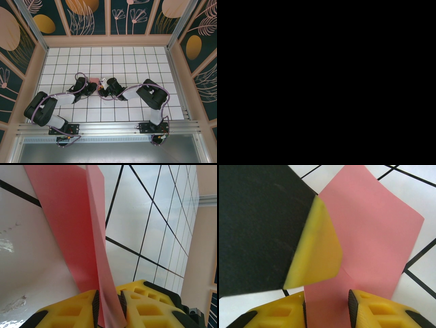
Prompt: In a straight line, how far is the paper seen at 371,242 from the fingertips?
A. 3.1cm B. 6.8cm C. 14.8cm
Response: B

